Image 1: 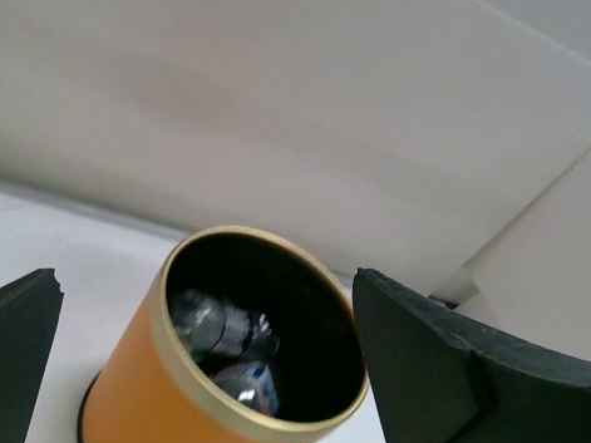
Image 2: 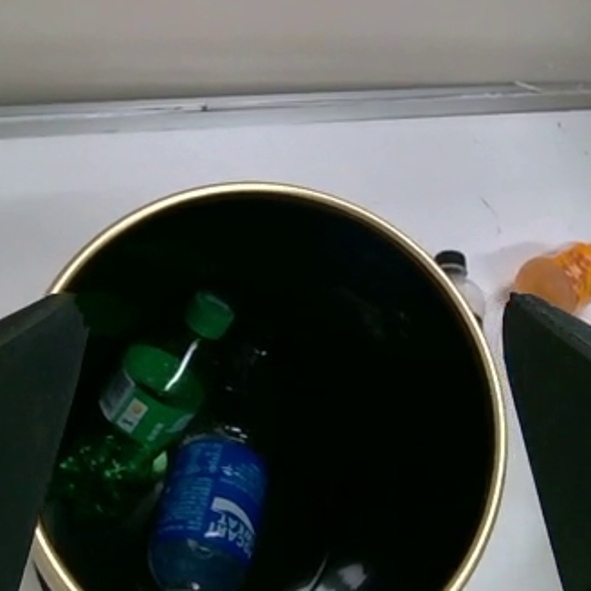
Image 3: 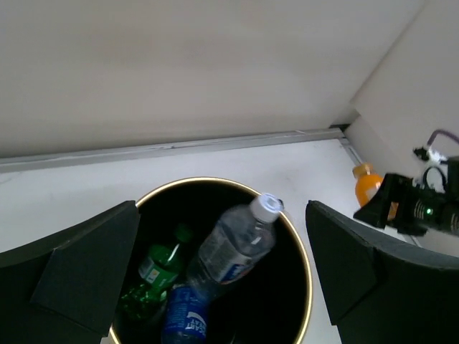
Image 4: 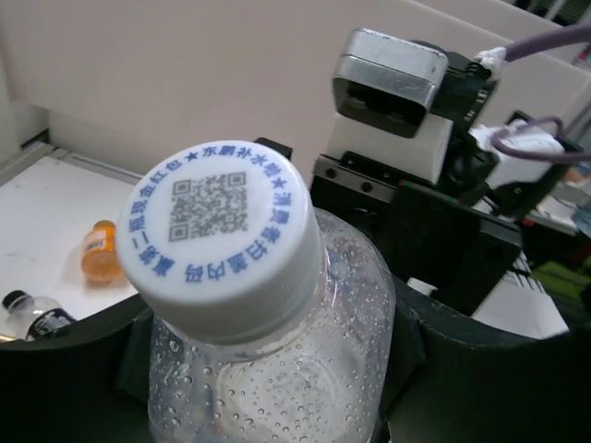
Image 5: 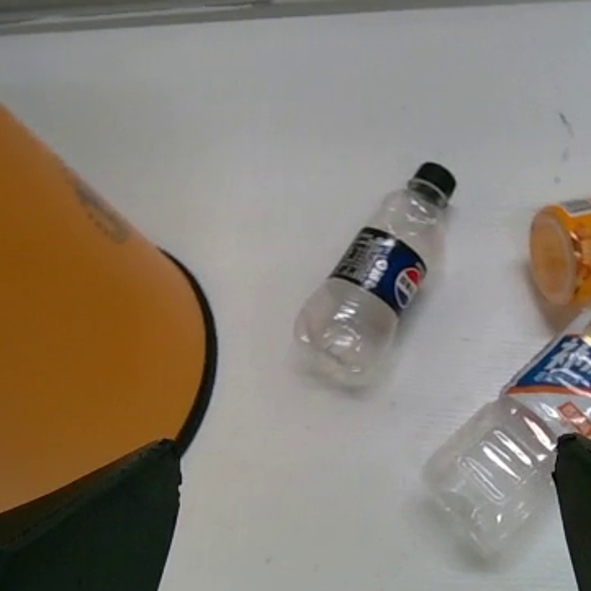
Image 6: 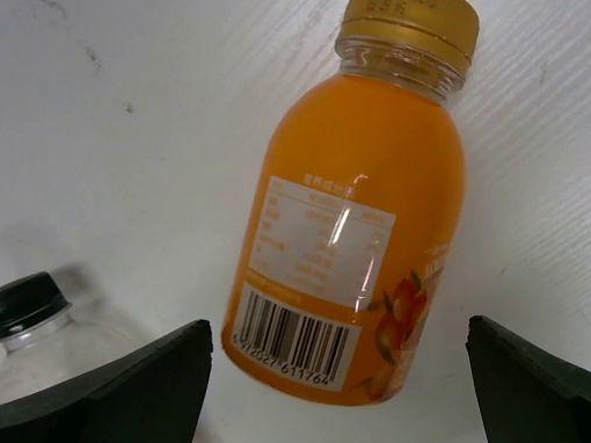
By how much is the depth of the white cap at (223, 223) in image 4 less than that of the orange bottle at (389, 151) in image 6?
5.6 centimeters
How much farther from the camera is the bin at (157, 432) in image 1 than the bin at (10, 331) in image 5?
13.5 centimeters
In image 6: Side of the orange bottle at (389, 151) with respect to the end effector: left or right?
right
